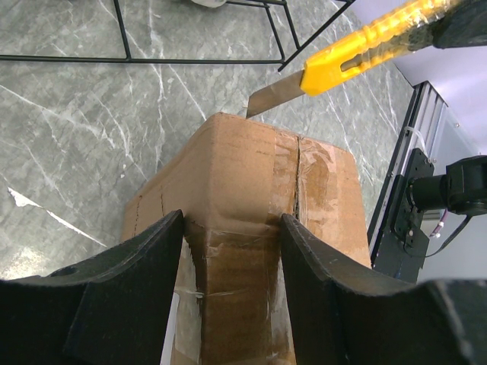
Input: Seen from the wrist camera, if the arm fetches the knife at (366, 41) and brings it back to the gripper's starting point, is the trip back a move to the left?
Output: yes
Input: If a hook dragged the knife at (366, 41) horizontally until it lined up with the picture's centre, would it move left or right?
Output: left
